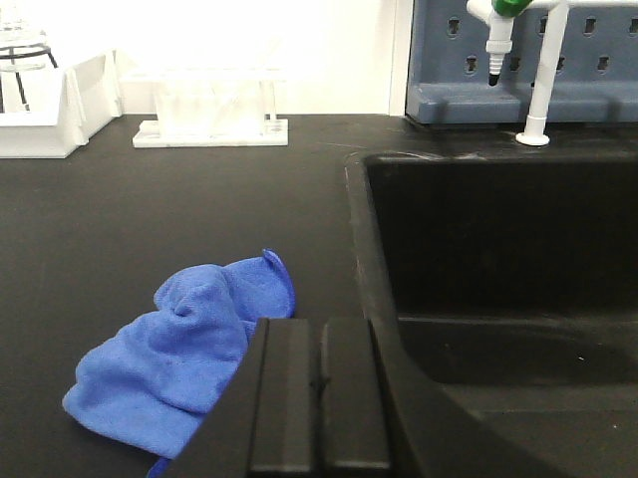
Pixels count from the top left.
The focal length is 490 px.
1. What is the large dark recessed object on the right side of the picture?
It is a black basin that looks like a sink.
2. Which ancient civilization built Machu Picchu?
The Inca
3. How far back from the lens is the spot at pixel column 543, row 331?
74.8 centimeters
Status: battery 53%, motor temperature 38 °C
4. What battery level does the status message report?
The battery level is 53%.
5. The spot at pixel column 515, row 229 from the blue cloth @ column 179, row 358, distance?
54.2 centimeters
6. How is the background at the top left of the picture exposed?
It is very bright and looks washed out.
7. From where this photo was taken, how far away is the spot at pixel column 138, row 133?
70.8 centimeters
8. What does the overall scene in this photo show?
A gripper reaches over a dark work surface with a crumpled piece of fabric lying on it. To the right is a dark, recessed basin like a lab sink, with a white fixture standing behind it. White racks or trays sit along the back edge of the surface.
